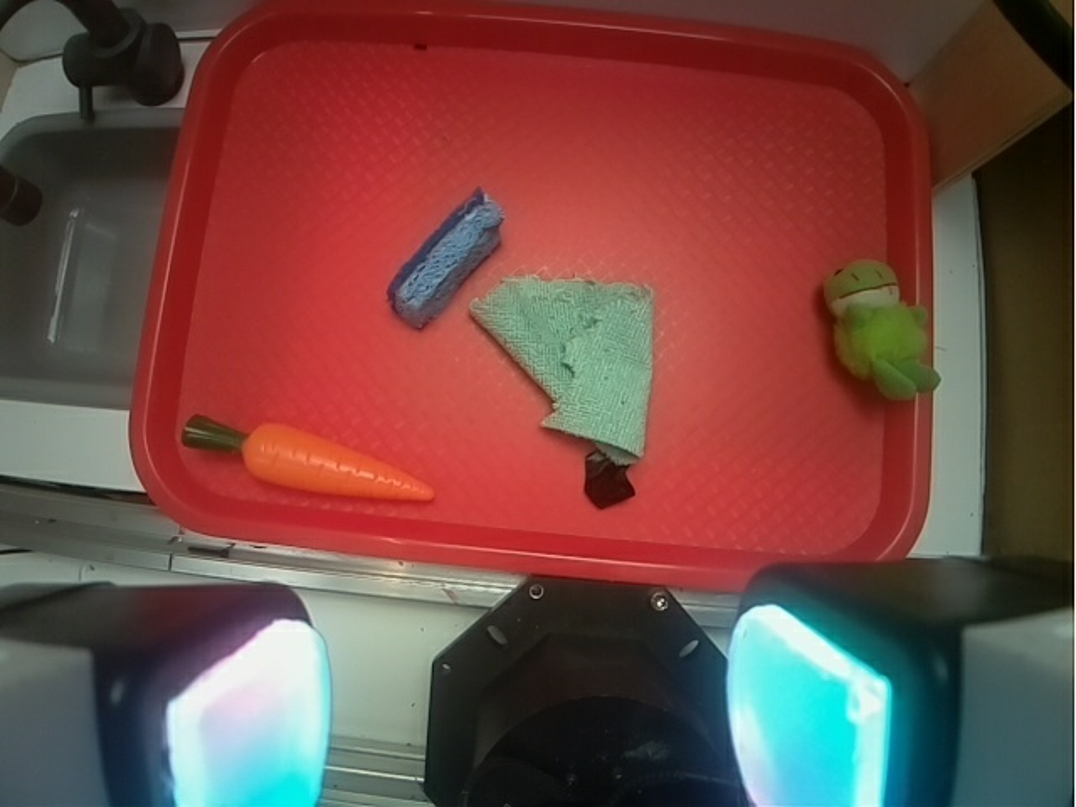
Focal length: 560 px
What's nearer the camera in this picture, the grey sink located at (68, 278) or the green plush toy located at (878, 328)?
The green plush toy, by the look of it.

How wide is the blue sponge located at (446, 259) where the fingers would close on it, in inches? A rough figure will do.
Just about 1 in.

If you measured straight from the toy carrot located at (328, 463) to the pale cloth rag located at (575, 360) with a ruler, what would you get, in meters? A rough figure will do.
Straight line: 0.13 m.

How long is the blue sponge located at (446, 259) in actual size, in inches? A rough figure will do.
Probably 3 in.

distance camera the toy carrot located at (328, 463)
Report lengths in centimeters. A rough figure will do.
The depth is 27 cm.

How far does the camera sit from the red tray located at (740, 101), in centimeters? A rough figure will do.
The camera is 30 cm from the red tray located at (740, 101).

